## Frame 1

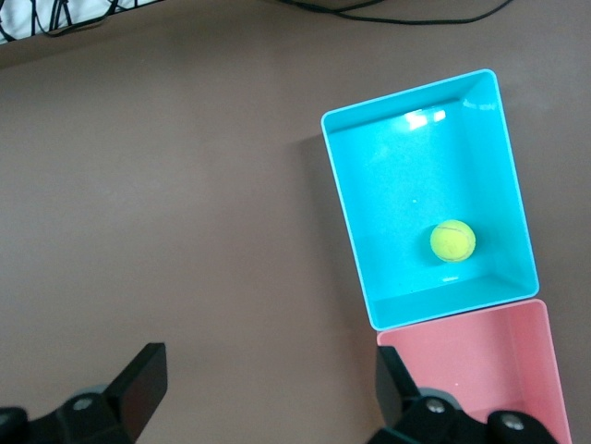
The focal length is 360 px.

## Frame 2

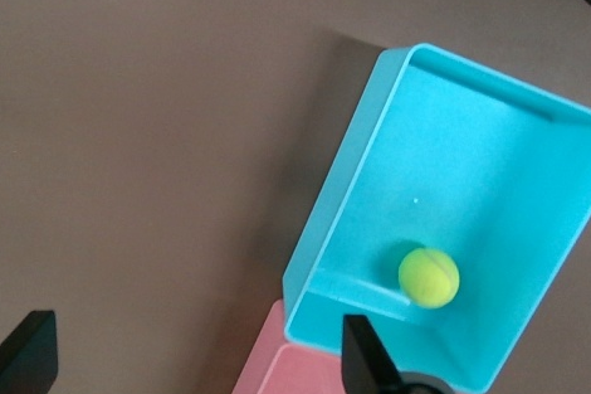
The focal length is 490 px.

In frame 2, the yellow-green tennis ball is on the right.
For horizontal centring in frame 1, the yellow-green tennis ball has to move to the left.
